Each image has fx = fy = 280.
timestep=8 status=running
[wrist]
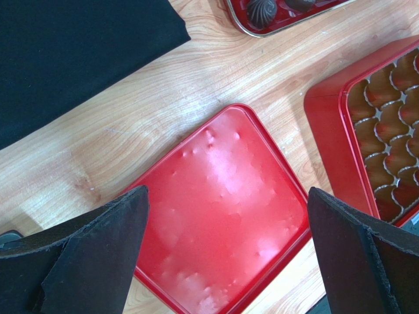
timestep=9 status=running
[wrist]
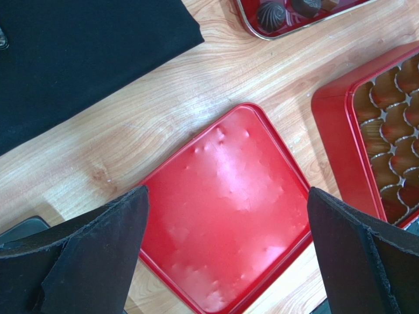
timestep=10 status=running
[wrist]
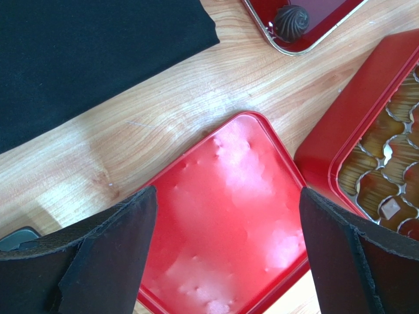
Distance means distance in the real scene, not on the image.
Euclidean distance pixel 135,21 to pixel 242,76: 9 centimetres
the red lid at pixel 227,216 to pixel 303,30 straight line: 18 centimetres
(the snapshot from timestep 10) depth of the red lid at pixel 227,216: 27 centimetres
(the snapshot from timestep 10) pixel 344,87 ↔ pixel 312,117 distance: 5 centimetres
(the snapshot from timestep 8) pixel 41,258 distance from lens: 7 centimetres
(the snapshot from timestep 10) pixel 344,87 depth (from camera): 28 centimetres
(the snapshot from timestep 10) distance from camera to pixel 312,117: 28 centimetres
